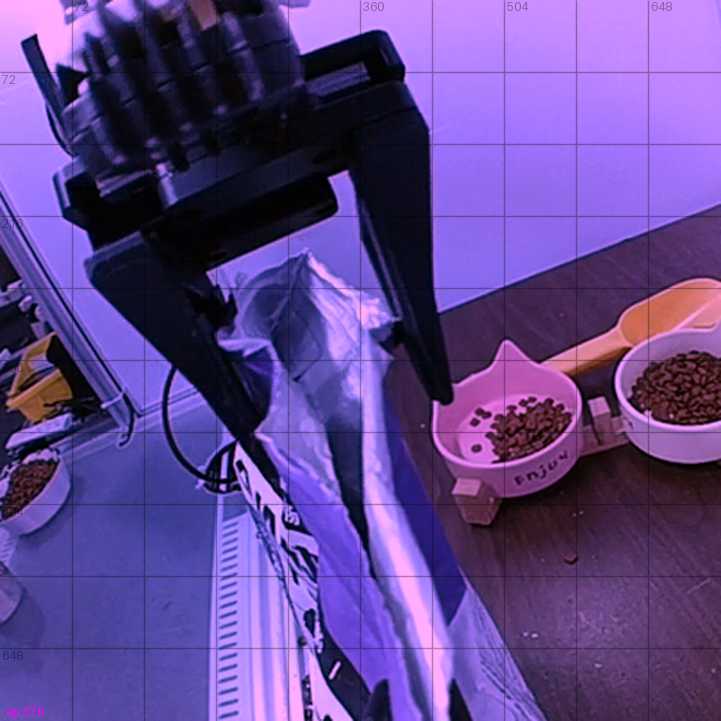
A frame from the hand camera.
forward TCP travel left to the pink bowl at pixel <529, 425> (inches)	15
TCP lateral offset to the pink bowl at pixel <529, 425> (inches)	right by 4
